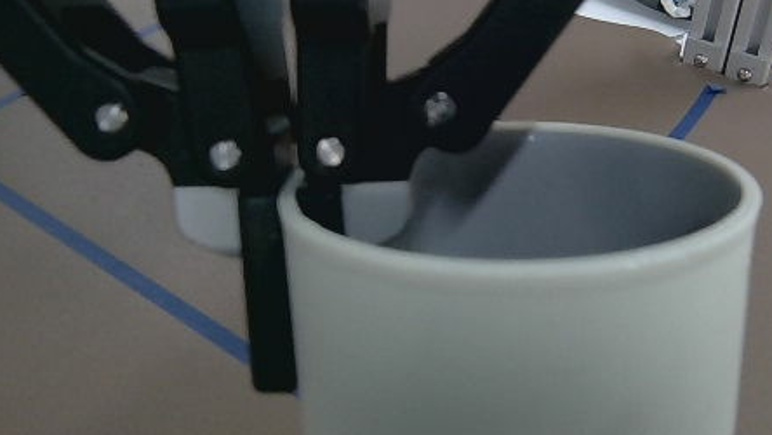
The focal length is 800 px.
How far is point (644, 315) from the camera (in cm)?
10.9
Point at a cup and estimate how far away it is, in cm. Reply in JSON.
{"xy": [519, 324], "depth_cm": 10.6}
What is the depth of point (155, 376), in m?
0.38
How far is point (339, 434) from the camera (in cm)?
12.2
